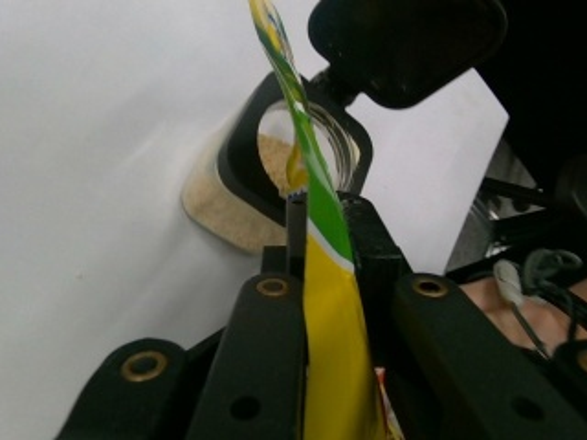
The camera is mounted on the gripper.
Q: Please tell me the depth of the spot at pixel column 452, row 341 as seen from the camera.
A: 6.1 centimeters
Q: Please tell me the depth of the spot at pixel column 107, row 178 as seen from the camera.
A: 22.7 centimeters
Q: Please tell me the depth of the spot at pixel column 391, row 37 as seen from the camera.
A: 19.0 centimeters
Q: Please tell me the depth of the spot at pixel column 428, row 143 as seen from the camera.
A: 37.7 centimeters
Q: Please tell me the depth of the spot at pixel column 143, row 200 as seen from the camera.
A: 23.5 centimeters
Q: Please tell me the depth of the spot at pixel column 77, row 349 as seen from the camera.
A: 20.1 centimeters
